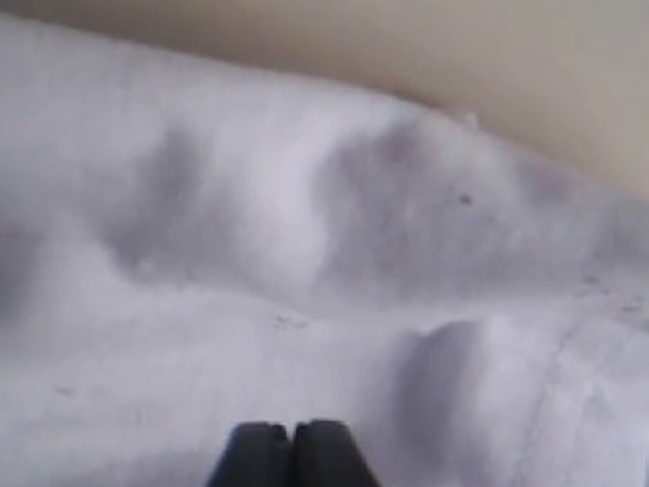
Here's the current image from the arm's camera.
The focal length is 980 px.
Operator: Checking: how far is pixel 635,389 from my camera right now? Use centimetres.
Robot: 16.1 cm
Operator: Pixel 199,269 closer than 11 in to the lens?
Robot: yes
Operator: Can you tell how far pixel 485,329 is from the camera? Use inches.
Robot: 6.2 in
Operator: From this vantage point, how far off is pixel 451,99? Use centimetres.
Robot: 15.0 cm
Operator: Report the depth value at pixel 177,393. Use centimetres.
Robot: 15.6 cm
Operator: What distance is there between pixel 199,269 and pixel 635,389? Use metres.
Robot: 0.072 m
